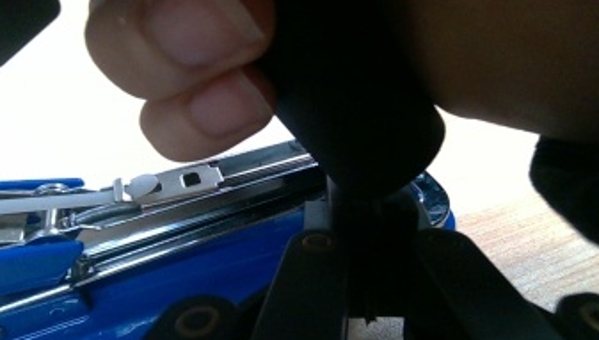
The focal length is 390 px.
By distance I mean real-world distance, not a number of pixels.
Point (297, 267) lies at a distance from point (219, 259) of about 3.3 centimeters.
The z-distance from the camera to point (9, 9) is 5.8 centimeters.
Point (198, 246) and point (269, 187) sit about 2.3 centimeters from each other.
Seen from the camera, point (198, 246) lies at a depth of 9.7 centimeters.
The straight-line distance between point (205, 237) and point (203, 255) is 0.5 centimeters.
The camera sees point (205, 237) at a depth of 9.7 centimeters.
